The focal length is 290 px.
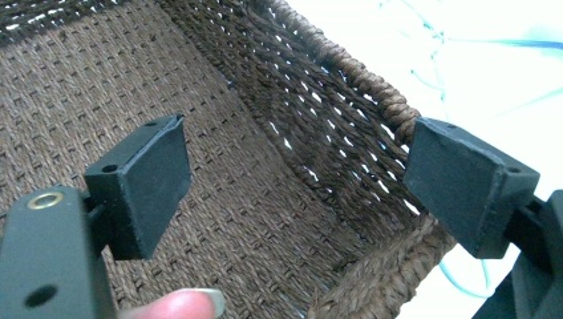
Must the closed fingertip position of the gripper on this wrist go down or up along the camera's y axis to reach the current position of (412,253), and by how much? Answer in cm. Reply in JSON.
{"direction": "down", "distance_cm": 3.4}

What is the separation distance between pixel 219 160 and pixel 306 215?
8.1 cm

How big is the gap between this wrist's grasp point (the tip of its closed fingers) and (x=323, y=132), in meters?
0.068

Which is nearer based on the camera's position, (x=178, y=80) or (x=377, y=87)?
(x=377, y=87)

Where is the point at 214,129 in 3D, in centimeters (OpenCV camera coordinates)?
(-5.7, -2.5, 24.4)

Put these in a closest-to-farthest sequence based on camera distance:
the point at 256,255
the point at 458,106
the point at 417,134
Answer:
1. the point at 417,134
2. the point at 256,255
3. the point at 458,106

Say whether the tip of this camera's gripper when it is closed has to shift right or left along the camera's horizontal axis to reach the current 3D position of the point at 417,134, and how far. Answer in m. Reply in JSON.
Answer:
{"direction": "right", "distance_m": 0.039}

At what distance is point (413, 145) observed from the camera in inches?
3.75

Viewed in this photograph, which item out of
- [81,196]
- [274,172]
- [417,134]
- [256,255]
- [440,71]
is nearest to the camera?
[81,196]

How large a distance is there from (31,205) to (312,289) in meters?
0.162

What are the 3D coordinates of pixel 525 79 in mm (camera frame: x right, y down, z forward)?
(253, -84, 297)

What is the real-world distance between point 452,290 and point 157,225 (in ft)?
0.657

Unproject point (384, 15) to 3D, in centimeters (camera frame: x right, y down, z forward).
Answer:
(12.0, -16.9, 33.5)

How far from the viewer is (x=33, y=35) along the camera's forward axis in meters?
0.285

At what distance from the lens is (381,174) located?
14.6 cm

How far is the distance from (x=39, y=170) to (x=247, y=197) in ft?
0.525

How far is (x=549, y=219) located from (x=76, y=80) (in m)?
0.328

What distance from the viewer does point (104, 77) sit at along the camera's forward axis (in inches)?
10.42

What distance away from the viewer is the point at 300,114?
7.32 inches

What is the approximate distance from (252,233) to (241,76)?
0.417 feet

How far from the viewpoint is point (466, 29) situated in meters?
0.330

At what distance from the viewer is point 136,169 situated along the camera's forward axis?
2.87 inches

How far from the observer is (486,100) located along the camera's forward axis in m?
0.280

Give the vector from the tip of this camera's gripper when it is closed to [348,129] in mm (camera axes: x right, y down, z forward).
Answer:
(30, -11, 42)

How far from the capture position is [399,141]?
0.122 m

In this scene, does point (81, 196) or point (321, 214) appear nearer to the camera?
point (81, 196)

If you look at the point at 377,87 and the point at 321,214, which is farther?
the point at 321,214
